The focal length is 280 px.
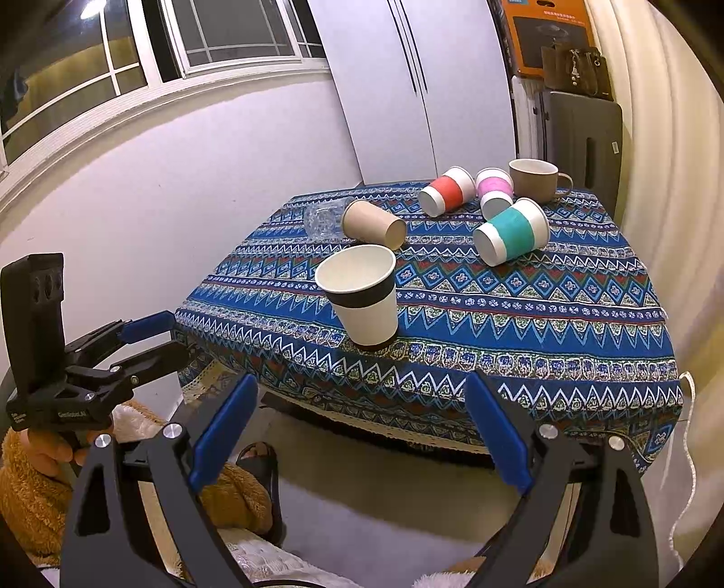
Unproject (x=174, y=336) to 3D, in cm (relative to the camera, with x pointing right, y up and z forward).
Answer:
(-37.7, -7.4, 47.6)

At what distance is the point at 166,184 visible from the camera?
64.2 cm

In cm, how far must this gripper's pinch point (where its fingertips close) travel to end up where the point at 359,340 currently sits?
14.7

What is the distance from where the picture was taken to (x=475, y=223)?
417 mm

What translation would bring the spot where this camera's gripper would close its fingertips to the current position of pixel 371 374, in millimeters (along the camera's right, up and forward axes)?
(11, -35, 135)

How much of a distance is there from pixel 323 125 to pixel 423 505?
1672mm

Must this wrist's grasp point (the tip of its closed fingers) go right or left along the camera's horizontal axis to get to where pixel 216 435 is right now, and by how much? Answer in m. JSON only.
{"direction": "left", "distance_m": 0.046}

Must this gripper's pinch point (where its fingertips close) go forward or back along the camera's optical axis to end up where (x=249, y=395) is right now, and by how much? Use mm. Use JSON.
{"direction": "back", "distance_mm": 30}

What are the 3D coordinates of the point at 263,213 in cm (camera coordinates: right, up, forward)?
(-38.6, 35.4, 104.8)

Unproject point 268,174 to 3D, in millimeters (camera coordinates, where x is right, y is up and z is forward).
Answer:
(-377, 528, 1033)

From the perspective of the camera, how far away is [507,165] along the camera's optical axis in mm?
1293

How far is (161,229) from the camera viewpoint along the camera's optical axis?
0.658 meters

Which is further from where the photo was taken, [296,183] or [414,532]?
[296,183]

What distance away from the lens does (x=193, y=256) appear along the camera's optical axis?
2.569 ft

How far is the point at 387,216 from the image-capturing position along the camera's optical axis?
1.278ft

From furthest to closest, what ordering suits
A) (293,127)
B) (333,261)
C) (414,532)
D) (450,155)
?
(450,155) → (293,127) → (414,532) → (333,261)

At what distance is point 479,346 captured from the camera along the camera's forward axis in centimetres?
25.2

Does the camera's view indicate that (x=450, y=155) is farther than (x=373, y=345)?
Yes

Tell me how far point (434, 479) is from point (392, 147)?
1.654 meters

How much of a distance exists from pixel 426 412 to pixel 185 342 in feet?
1.511

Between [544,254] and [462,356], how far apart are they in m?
0.207

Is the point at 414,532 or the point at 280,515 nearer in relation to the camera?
the point at 414,532

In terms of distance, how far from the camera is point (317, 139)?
1286 mm

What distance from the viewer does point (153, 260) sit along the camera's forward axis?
25.55 inches

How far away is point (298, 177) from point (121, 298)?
95.0 centimetres

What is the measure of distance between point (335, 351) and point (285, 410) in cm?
52.4

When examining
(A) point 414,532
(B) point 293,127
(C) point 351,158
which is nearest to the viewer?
(A) point 414,532
